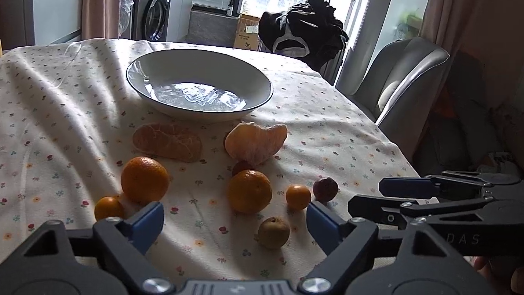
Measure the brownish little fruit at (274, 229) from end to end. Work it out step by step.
Physical span ≈ 2.8 cm
Opposite edges: (266, 248), (281, 217)
Span in pixels = √((281 − 266)² + (248 − 217)²) = 34 px
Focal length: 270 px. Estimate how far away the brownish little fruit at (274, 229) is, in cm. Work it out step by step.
Depth = focal length × physical span / span in pixels = 270 × 2.8 / 34 = 22.2 cm
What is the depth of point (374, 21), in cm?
115.1
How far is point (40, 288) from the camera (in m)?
0.047
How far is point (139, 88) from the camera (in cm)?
33.7
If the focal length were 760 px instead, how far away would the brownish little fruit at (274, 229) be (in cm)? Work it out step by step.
Depth = focal length × physical span / span in pixels = 760 × 2.8 / 34 = 62.6 cm
